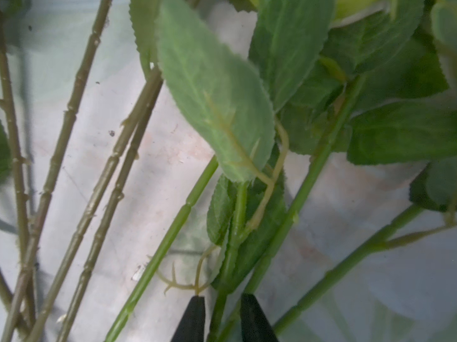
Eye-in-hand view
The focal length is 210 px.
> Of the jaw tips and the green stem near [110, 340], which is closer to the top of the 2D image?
the jaw tips
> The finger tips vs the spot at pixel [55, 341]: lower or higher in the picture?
higher
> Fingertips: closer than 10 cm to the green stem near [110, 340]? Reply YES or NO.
YES
